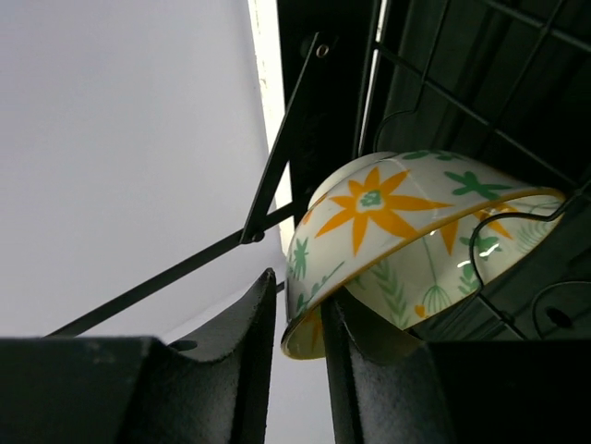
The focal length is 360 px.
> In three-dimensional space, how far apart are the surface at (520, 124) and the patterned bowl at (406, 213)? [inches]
3.8 in
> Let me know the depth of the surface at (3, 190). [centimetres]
36.0 cm
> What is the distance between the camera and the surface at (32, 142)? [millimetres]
346 mm
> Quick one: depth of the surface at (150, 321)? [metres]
0.676 m
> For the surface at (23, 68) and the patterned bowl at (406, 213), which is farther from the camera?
the surface at (23, 68)
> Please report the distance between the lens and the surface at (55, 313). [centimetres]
51.8 cm
